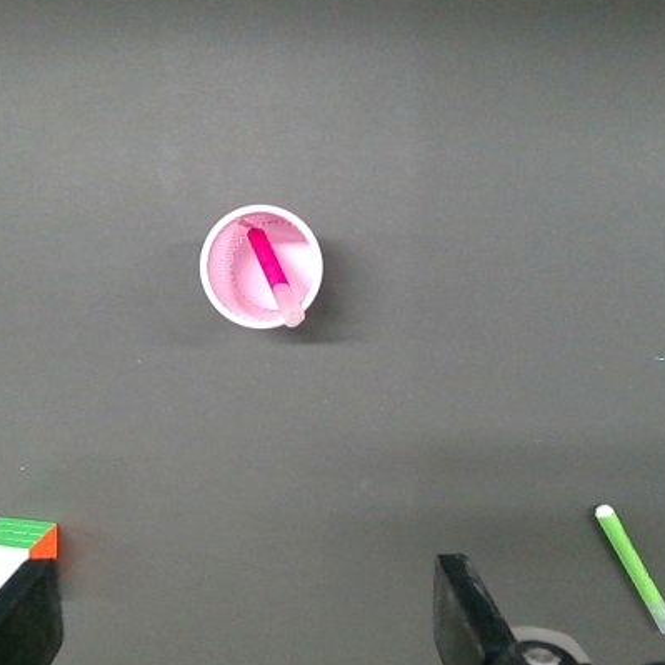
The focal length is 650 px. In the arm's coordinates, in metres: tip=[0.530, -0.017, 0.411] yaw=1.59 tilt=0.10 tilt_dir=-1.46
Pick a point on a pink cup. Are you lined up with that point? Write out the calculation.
Pink cup: at (230, 274)
Spot straight below the gripper: (325, 379)
Offset right in the image ≈ -0.078 m
Offset up in the image ≈ 0.095 m
Image right, in the arm's axes = (cos(yaw), sin(yaw)) = (cos(1.59), sin(1.59)) = (-0.019, 1.000)
Image up, in the arm's axes = (-sin(yaw), cos(yaw)) = (-1.000, -0.019)
Move = offset right * image right + offset up * image up = -0.078 * (-0.019, 1.000) + 0.095 * (-1.000, -0.019) = (-0.094, -0.080) m
New position = tip + move = (0.530, -0.017) + (-0.094, -0.080) = (0.436, -0.097) m
Distance to move = sqrt((-0.094)^2 + (-0.080)^2) = 0.123 m
Lined up (within 0.02 m)? 0.123 >= 0.02, so no
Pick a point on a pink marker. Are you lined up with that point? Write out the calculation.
Pink marker: at (282, 290)
Spot straight below the gripper: (325, 379)
Offset right in the image ≈ -0.026 m
Offset up in the image ≈ 0.080 m
Image right, in the arm's axes = (cos(yaw), sin(yaw)) = (cos(1.59), sin(1.59)) = (-0.019, 1.000)
Image up, in the arm's axes = (-sin(yaw), cos(yaw)) = (-1.000, -0.019)
Move = offset right * image right + offset up * image up = -0.026 * (-0.019, 1.000) + 0.080 * (-1.000, -0.019) = (-0.080, -0.028) m
New position = tip + move = (0.530, -0.017) + (-0.080, -0.028) = (0.450, -0.045) m
Distance to move = sqrt((-0.080)^2 + (-0.028)^2) = 0.085 m
Lined up (within 0.02 m)? 0.085 >= 0.02, so no
